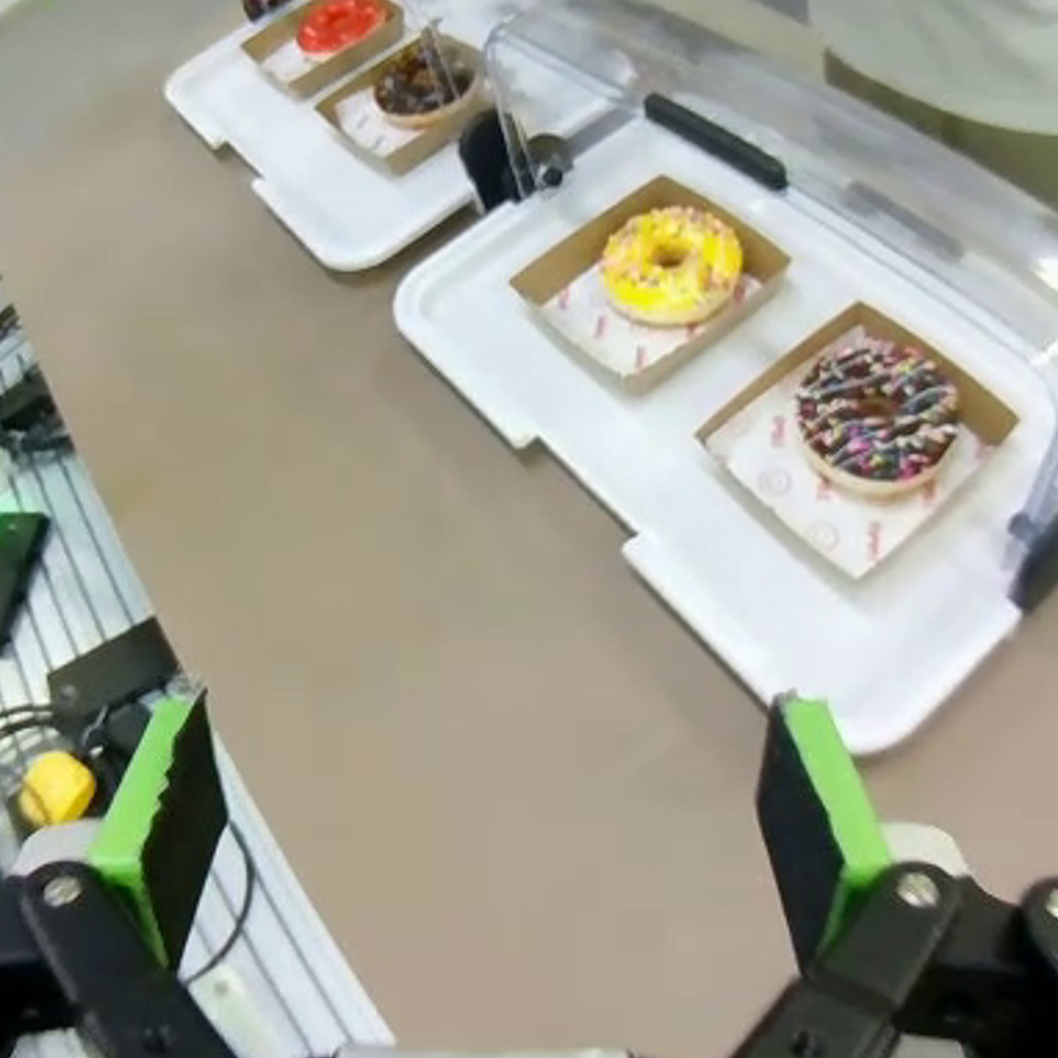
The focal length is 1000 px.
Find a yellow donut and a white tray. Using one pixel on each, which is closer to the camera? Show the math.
Yellow donut: pixel (674, 261), depth ≈ 64.6 cm
White tray: pixel (890, 643), depth ≈ 47.5 cm
Depths: 47.5 < 64.6
Closer to the camera: white tray
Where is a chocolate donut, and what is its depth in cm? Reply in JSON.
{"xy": [876, 405], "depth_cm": 52.2}
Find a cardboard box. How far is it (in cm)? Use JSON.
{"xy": [630, 353], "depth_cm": 62.7}
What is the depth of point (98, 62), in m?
3.040
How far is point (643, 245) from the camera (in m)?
0.651
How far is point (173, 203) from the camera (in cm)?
91.3
